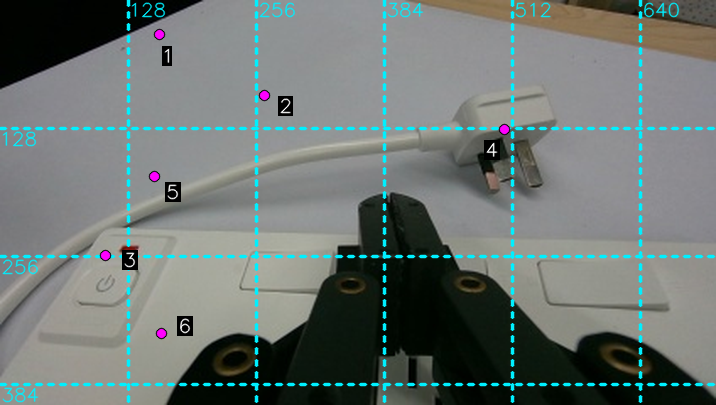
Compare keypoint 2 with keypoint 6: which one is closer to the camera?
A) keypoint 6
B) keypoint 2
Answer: A
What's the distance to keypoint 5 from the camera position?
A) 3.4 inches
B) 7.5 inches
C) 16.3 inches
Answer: B
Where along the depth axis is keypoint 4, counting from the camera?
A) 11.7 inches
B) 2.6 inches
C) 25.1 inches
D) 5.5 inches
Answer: D
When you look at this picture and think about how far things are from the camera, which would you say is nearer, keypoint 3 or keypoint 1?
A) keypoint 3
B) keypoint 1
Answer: A
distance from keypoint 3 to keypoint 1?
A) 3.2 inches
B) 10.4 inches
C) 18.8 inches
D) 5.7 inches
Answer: B
